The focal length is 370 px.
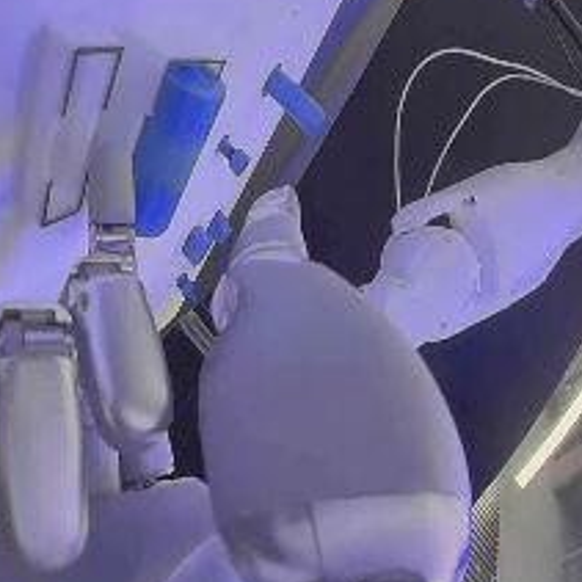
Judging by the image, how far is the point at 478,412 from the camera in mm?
994

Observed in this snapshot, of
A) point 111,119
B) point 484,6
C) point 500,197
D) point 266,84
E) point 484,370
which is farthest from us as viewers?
point 484,370

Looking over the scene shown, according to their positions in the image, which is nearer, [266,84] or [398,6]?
[266,84]

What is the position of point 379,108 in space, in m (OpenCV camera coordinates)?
(0.175, -0.265, 0.670)

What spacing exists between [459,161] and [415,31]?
201 millimetres

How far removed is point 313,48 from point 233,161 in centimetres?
12.9

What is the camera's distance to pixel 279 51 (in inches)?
8.86

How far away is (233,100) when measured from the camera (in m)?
0.20

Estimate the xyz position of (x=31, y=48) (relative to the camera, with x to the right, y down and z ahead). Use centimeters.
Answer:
(-6.4, -5.2, 7.1)

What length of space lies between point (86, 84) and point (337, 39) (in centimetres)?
32.2

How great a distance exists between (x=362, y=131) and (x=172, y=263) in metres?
0.51

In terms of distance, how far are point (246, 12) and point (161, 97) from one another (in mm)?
78

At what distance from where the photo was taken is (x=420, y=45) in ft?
2.02

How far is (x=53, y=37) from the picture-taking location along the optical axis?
2.92 inches

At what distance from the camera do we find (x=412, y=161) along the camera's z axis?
685mm

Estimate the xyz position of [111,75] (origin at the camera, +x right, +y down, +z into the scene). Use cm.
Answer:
(-5.0, -5.1, 9.2)

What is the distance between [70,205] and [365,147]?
0.68m

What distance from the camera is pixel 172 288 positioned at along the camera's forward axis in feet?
1.16

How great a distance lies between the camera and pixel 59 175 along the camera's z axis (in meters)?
0.10

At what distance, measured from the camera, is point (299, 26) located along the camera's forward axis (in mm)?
229

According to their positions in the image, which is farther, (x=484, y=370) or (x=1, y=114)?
(x=484, y=370)

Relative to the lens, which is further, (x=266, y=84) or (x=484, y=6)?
(x=484, y=6)

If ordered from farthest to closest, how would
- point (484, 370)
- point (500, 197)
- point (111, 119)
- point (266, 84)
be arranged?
point (484, 370)
point (500, 197)
point (266, 84)
point (111, 119)
